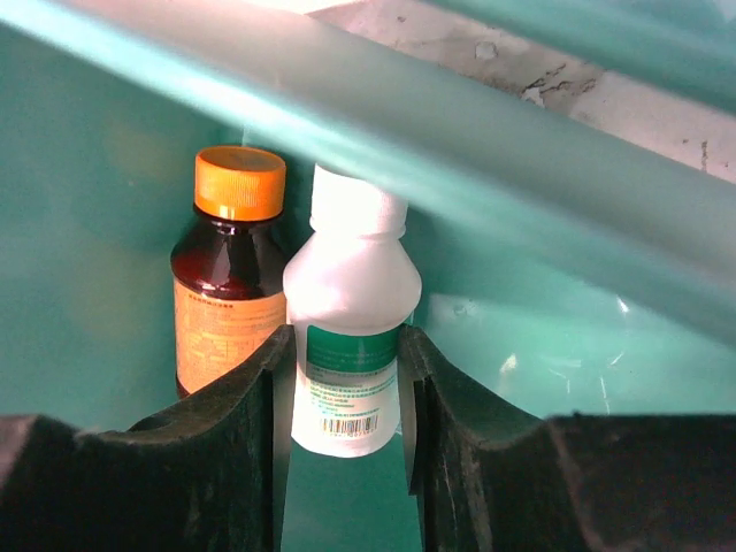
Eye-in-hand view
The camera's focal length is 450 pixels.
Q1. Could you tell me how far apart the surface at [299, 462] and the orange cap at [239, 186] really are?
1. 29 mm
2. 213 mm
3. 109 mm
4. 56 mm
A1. 3

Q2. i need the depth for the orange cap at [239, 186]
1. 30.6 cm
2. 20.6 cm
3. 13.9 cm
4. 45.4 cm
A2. 3

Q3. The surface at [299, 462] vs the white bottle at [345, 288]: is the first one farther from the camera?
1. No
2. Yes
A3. 2

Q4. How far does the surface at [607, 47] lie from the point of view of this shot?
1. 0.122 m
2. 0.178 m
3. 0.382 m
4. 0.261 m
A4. 1

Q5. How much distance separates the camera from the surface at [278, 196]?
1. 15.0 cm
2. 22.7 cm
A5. 1

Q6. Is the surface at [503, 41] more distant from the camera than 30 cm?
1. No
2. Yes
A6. 1

